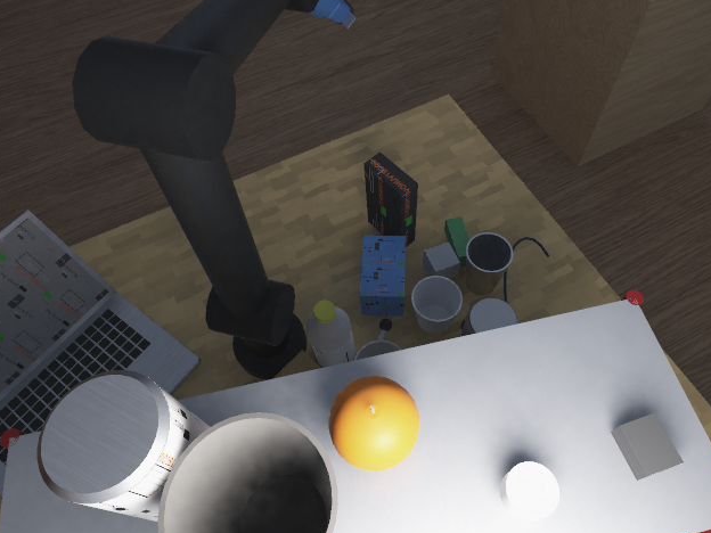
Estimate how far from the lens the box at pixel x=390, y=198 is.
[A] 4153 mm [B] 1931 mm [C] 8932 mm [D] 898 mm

[D] 898 mm

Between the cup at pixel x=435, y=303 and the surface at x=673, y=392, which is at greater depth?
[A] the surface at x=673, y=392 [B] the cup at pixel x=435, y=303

[B] the cup at pixel x=435, y=303

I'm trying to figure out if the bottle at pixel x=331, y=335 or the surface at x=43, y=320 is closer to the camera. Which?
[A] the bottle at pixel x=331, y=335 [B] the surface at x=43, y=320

[A] the bottle at pixel x=331, y=335

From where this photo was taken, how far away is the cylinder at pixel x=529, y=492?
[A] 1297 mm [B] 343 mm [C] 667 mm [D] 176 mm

[B] 343 mm

